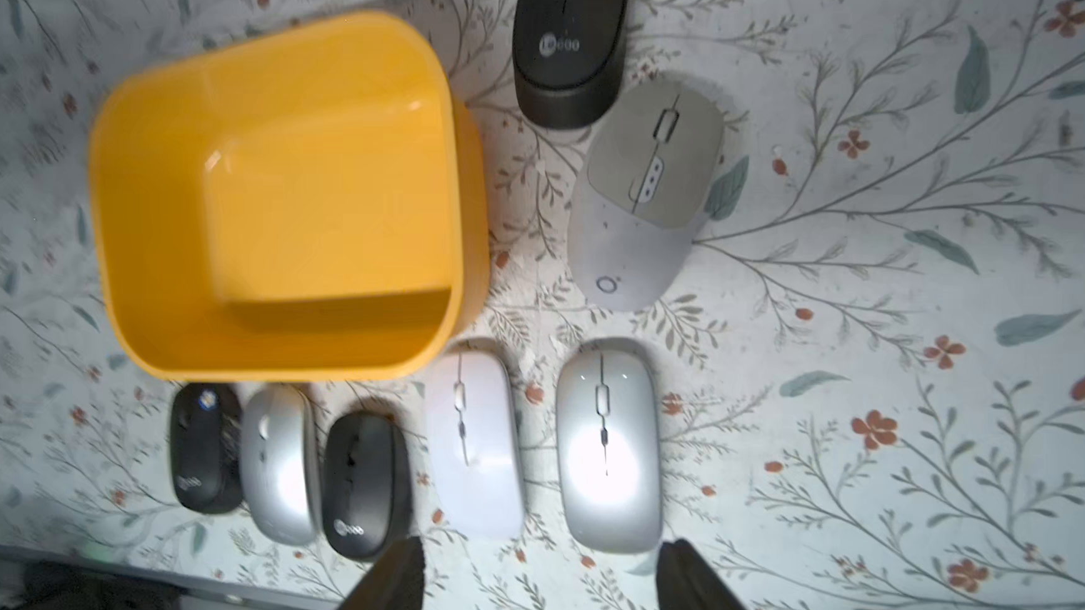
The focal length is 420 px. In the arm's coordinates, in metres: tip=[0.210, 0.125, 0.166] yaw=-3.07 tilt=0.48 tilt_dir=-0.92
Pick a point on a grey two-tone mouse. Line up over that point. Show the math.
Grey two-tone mouse: pixel (652, 195)
Spot straight below the gripper: (621, 400)
Error right in the image ≈ 0.016 m
Error up in the image ≈ 0.100 m
Image right, in the arm's axes = (cos(yaw), sin(yaw)) = (cos(-3.07), sin(-3.07)) = (-0.997, -0.072)
Image up, in the arm's axes = (-sin(yaw), cos(yaw)) = (0.072, -0.997)
Move = error right * image right + error up * image up = 0.016 * (-0.997, -0.072) + 0.100 * (0.072, -0.997) = (-0.009, -0.101) m
New position = tip + move = (0.210, 0.125) + (-0.009, -0.101) = (0.201, 0.024) m
Distance to move = sqrt((-0.009)^2 + (-0.101)^2) = 0.101 m
Already lined up (within 0.02 m)? 0.101 >= 0.02, so no
